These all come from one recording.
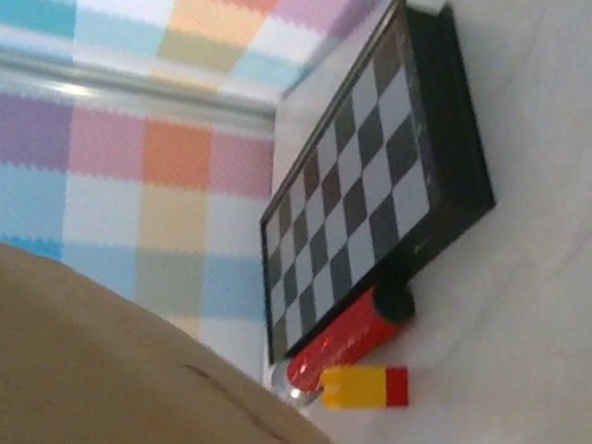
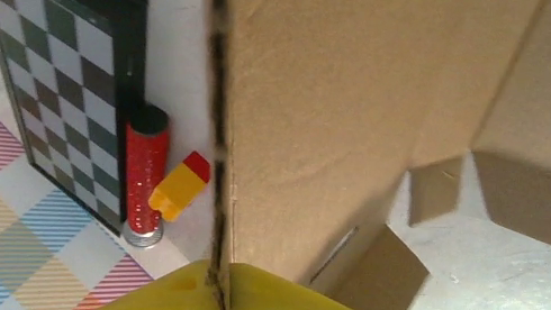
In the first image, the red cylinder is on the right.
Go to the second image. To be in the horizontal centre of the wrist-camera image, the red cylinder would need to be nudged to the right.
